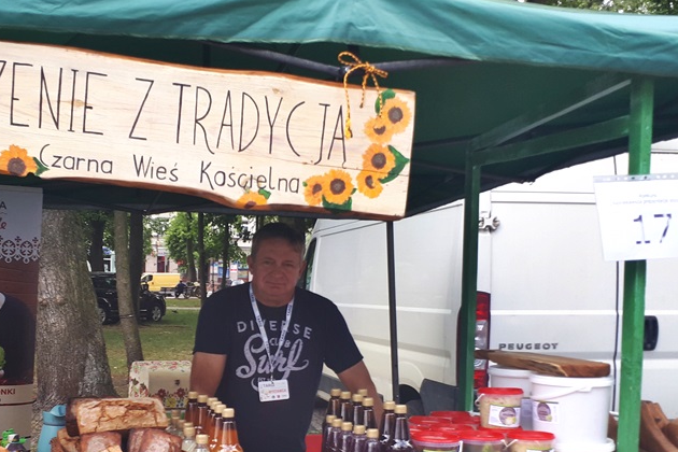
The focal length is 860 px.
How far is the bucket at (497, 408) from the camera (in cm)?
239.0
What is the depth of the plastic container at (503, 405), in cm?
239.0
